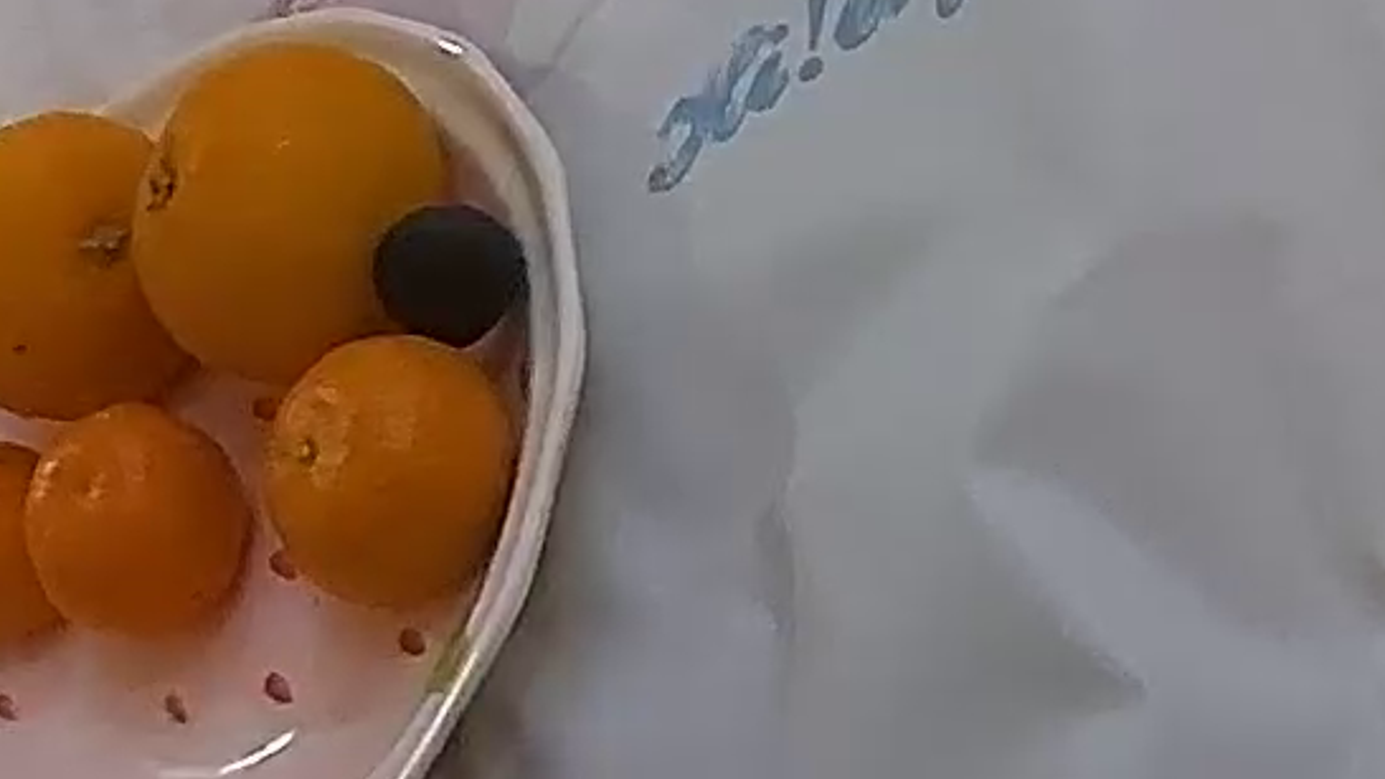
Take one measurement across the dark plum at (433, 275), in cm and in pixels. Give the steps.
True size ≈ 2.7 cm
Edges: (371, 275), (528, 275)
Size in pixels = 528 - 371 = 157 px
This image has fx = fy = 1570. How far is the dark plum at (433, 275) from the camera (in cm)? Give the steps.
Distance = focal length * true size / size in pixels = 1570 * 2.7 / 157 = 27.0 cm
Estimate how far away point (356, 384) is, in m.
0.246
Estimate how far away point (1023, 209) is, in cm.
21.5
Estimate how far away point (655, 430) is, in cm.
24.9
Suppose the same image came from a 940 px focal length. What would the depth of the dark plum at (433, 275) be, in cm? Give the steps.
Distance = focal length * true size / size in pixels = 940 * 2.7 / 157 = 16.2 cm
